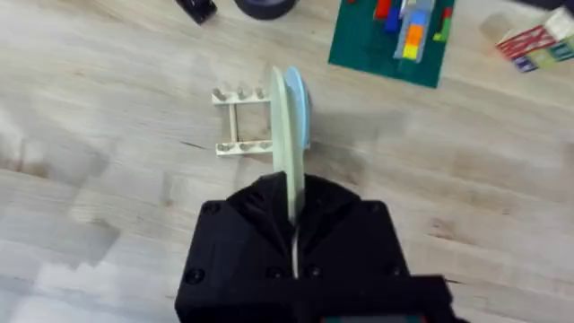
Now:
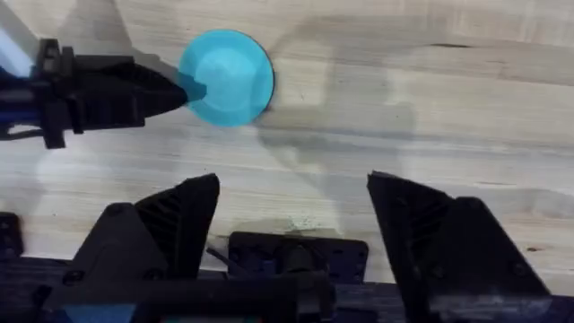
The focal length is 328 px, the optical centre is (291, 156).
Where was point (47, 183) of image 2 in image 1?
out of view
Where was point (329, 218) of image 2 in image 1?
out of view
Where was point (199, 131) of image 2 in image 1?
out of view
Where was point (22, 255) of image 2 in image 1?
out of view
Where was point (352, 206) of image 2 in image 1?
out of view
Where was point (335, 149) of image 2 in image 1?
out of view
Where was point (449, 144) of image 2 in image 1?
out of view
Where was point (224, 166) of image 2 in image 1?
out of view
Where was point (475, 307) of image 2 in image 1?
on the gripper
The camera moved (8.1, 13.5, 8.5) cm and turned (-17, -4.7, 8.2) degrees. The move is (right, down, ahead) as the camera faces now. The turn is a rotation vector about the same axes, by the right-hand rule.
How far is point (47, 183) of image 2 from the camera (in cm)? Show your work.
Same point in image 1: out of view, so can't triangulate
Depth by eye ≈ 44.2 cm
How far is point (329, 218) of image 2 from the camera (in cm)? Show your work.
Same point in image 1: out of view, so can't triangulate
Depth by eye ≈ 46.3 cm
